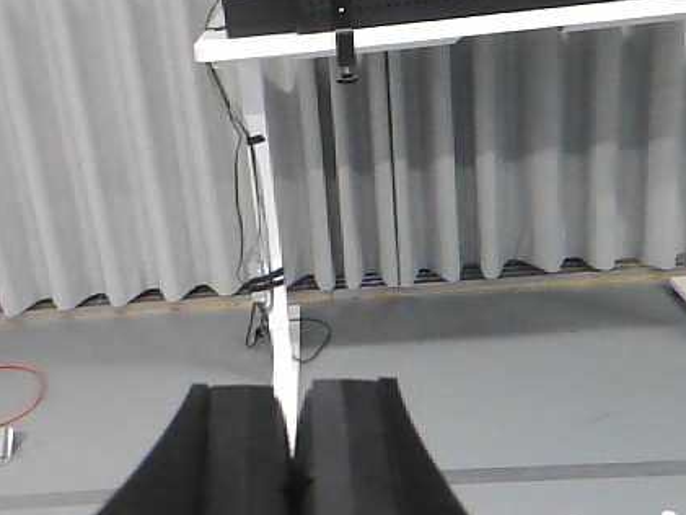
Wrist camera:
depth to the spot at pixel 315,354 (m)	2.0
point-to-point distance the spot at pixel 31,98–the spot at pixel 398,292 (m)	1.1
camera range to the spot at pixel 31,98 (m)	2.1
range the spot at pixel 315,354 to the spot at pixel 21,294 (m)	0.9
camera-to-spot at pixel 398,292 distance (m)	2.3
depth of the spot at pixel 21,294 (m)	2.3
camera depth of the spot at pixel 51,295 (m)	2.3
